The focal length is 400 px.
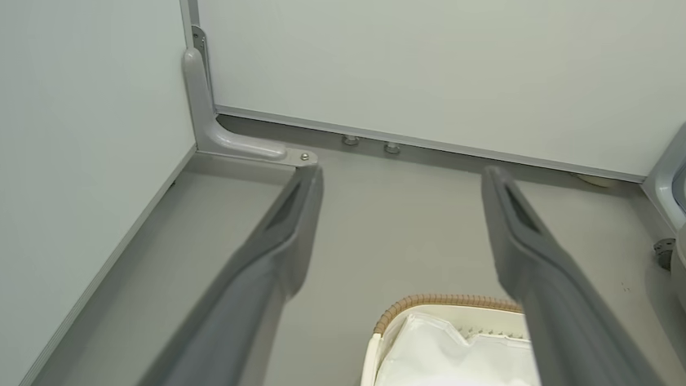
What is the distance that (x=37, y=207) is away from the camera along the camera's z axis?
42.0cm

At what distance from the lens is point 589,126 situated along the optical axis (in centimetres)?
76.0

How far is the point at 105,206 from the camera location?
21.04 inches

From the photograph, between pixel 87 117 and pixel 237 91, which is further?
pixel 237 91

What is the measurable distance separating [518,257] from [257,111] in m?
0.851

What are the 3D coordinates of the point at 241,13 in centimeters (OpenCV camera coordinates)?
(-18.7, -33.4, 75.2)

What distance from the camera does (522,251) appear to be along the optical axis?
85mm

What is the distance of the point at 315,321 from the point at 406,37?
52.0 centimetres

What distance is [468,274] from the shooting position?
69.0cm

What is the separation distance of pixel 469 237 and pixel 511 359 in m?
0.299

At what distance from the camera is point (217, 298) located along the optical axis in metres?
0.079

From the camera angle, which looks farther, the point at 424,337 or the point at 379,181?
the point at 379,181

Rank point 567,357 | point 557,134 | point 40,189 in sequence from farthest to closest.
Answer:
point 557,134 > point 40,189 > point 567,357

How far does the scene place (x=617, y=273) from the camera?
70.2 centimetres

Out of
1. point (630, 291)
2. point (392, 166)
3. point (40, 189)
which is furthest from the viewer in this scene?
point (392, 166)

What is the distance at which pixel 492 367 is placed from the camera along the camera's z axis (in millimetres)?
490

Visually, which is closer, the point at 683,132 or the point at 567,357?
the point at 567,357

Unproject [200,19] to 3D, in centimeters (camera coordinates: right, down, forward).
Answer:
(-26.9, -33.0, 77.6)

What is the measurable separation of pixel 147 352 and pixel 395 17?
65.7cm

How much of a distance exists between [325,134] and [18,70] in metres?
0.665

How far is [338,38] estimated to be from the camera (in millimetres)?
747

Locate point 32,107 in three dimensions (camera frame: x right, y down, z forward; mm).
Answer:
(-289, -80, 392)

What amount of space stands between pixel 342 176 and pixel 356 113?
0.457 ft
